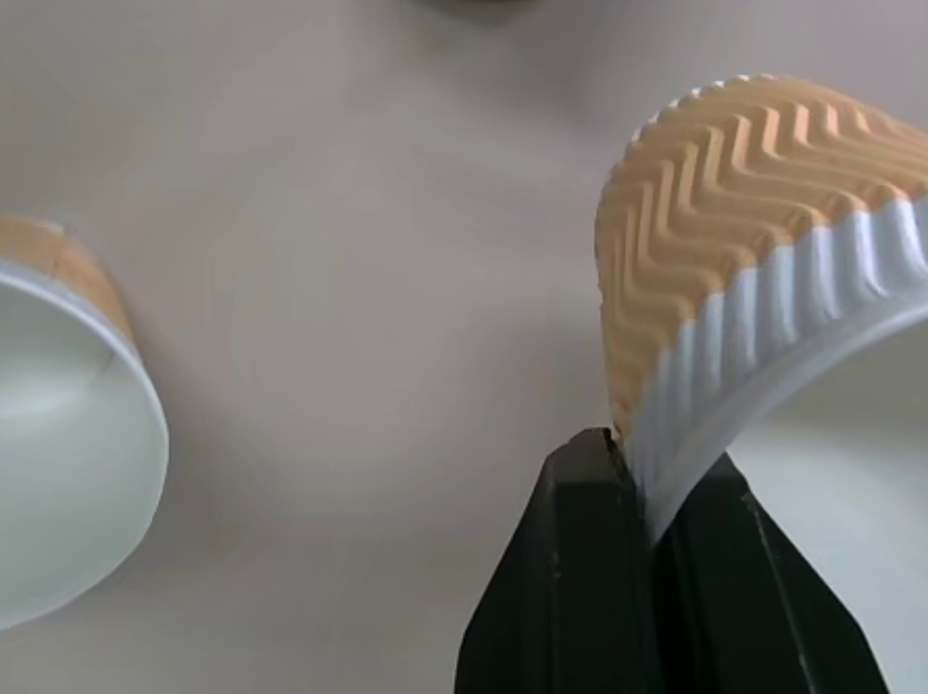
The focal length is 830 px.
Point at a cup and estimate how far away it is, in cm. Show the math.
Location: (23, 434)
Opposite edges: (22, 219), (22, 620)
Size in pixels = 620 - 219 = 401 px
Physical size ~ 9.7 cm
Distance from the camera = focal length * physical size / size in pixels = 830 * 9.7 / 401 = 20.1 cm
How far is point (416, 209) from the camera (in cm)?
25.2
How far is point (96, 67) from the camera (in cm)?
20.3
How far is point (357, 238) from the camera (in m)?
0.247
